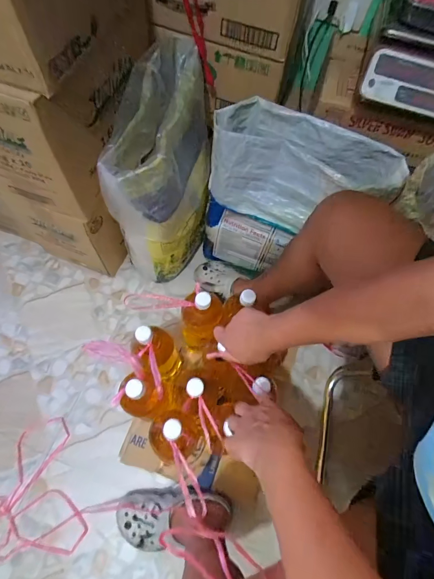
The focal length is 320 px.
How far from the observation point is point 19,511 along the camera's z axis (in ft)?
2.399

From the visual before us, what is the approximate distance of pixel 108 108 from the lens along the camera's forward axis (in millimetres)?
597

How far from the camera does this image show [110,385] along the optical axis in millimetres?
824

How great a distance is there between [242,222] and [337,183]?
0.253m

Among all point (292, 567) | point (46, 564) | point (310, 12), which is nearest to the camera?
point (292, 567)

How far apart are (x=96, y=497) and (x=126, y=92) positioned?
0.874 meters

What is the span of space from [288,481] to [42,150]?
608 millimetres

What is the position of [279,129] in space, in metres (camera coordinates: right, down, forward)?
(0.134, -0.345, 0.698)

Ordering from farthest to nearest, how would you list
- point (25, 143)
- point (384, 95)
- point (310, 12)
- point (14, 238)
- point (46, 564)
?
point (14, 238) → point (310, 12) → point (46, 564) → point (384, 95) → point (25, 143)

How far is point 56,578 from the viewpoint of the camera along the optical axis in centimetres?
70.9

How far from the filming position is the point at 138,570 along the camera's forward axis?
2.287 ft

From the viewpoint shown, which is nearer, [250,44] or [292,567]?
[292,567]

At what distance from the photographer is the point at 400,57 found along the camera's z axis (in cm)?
59.4

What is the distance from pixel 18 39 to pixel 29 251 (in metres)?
0.697

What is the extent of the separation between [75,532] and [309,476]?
682 mm

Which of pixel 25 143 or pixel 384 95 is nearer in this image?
pixel 25 143

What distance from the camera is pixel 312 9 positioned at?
76.5 cm

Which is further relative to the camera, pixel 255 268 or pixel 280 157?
pixel 255 268

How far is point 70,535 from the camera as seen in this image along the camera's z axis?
721 mm

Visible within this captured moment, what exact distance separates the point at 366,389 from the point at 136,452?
611 millimetres

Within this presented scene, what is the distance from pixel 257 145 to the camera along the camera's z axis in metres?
0.649

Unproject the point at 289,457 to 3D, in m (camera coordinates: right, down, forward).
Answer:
(0.076, 0.175, 0.337)

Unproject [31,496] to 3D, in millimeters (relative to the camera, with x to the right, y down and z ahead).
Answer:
(-429, 478, 747)
